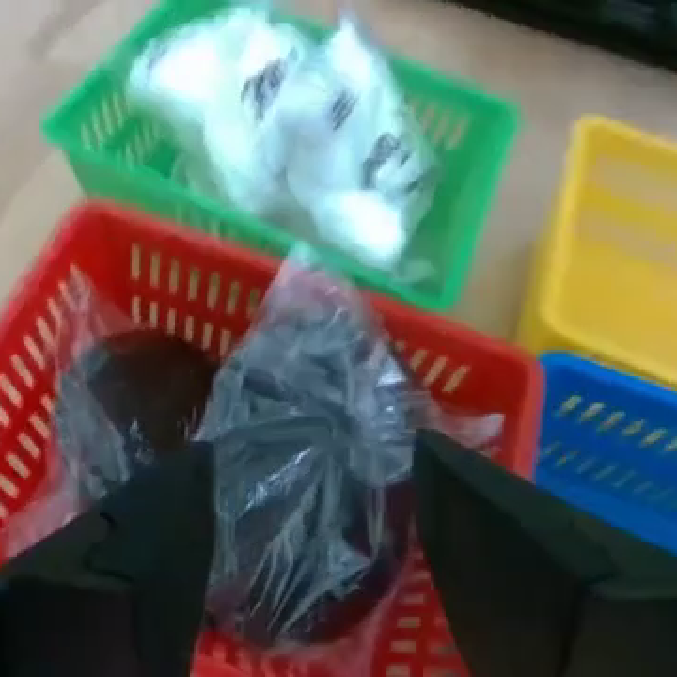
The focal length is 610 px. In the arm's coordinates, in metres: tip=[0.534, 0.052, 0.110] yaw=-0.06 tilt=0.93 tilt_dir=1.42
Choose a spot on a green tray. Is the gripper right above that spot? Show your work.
Green tray: at (474, 140)
Going straight down, the gripper lands at: (287, 498)
Error right in the image ≈ 0.083 m
Error up in the image ≈ 0.157 m
Image right, in the arm's axes = (cos(yaw), sin(yaw)) = (cos(-0.06), sin(-0.06)) = (0.998, -0.060)
Image up, in the arm's axes = (-sin(yaw), cos(yaw)) = (0.060, 0.998)
Move = error right × image right + error up × image up = 0.083 × (0.998, -0.060) + 0.157 × (0.060, 0.998) = (0.092, 0.152) m
Goal = tip + move = (0.534, 0.052) + (0.092, 0.152) = (0.626, 0.204) m
Length of the move = √(0.092² + 0.152²) = 0.178 m
Lined up (within 0.02 m)? 0.178 ≥ 0.02, so no
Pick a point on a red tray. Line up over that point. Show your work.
Red tray: at (6, 469)
Going straight down, the gripper lands at: (287, 498)
Error right in the image ≈ -0.075 m
Error up in the image ≈ 0.023 m
Image right, in the arm's axes = (cos(yaw), sin(yaw)) = (cos(-0.06), sin(-0.06)) = (0.998, -0.060)
Image up, in the arm's axes = (-sin(yaw), cos(yaw)) = (0.060, 0.998)
Move = error right × image right + error up × image up = -0.075 × (0.998, -0.060) + 0.023 × (0.060, 0.998) = (-0.073, 0.027) m
Goal = tip + move = (0.534, 0.052) + (-0.073, 0.027) = (0.461, 0.079) m
Length of the move = √((-0.073)² + 0.027²) = 0.078 m
Lined up already (within 0.02 m)? 0.078 ≥ 0.02, so no
